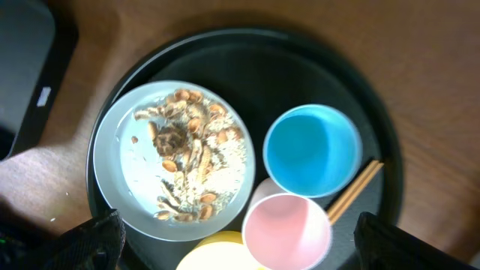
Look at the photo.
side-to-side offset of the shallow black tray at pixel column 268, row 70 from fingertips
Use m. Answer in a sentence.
Measured sideways from the fingers, the position of the shallow black tray at pixel column 268, row 70 is 0.034 m to the right.
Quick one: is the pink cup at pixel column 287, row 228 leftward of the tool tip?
No.
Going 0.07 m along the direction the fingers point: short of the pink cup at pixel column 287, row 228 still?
Yes.
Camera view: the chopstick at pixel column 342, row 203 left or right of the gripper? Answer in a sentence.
To center on the chopstick at pixel column 342, row 203, the arm must translate right.
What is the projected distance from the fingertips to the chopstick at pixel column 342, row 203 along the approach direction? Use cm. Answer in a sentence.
The chopstick at pixel column 342, row 203 lies ahead of the gripper tips, along the gripper axis, by 15.6 cm.
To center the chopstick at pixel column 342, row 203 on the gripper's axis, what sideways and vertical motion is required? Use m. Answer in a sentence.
To center the chopstick at pixel column 342, row 203 on the tool axis, the gripper moves 0.122 m to the right and 0.122 m down.
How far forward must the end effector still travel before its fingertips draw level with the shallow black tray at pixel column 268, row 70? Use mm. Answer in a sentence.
In the gripper's forward direction, the gap from the tips to the shallow black tray at pixel column 268, row 70 measures 209 mm.
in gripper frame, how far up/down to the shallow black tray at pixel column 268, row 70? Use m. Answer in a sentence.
The gripper's vertical error to the shallow black tray at pixel column 268, row 70, expressed in its own frame, is 0.023 m up.
